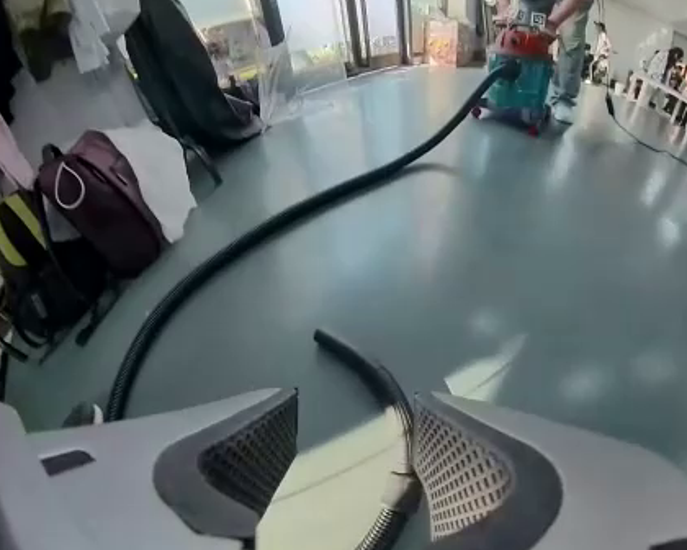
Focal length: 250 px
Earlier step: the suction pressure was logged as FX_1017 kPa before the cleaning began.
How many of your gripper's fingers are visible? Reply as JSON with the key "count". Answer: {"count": 2}
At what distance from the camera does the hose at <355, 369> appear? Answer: 39.0 cm
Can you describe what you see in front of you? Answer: I see a shiny indoor floor with a long black hose leading to a machine that a person is standing behind, with bags and clothes along the left side.
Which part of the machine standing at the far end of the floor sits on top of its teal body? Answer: A red top section sits on the teal body.
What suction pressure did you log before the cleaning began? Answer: The suction pressure I logged was FX_1017 kPa.
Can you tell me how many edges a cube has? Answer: Twelve edges
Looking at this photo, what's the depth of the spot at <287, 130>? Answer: 115.4 cm
